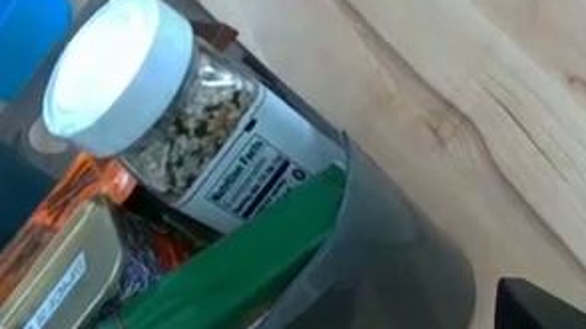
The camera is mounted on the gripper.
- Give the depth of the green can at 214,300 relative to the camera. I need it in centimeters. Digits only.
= 16
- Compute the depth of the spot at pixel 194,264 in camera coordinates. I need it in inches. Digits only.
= 7
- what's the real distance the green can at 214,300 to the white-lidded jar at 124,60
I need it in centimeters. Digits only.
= 6
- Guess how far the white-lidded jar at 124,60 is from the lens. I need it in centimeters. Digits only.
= 17
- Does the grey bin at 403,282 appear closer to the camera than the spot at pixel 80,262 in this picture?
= Yep
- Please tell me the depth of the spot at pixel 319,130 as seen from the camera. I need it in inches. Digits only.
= 8
